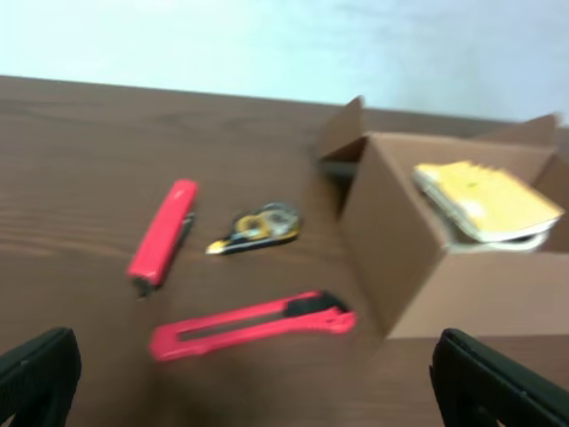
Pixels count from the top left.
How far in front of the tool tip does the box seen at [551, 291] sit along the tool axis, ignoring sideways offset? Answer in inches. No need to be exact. The box seen at [551, 291]: 6 in.
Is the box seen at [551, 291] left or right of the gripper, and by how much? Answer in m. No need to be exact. Approximately 0.21 m right.
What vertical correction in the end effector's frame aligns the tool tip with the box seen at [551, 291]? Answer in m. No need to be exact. Go 0.09 m down.
